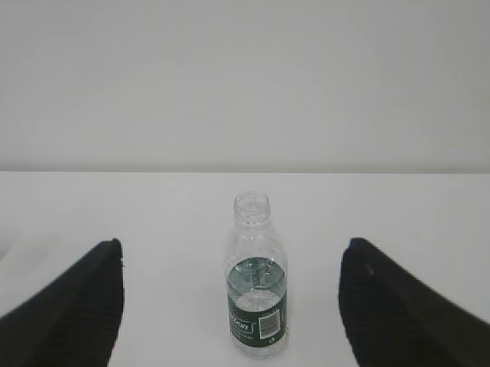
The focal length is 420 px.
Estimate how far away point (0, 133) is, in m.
0.710
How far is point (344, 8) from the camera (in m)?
0.554
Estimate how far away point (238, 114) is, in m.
0.651
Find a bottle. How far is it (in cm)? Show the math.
Position in the image: (256, 257)
Opposite edges: (225, 274), (286, 274)
Span in pixels = 286 - 225 = 61 px
Physical span ≈ 5.2 cm
Distance from the camera = focal length * physical span / span in pixels = 420 * 5.2 / 61 = 35.8 cm
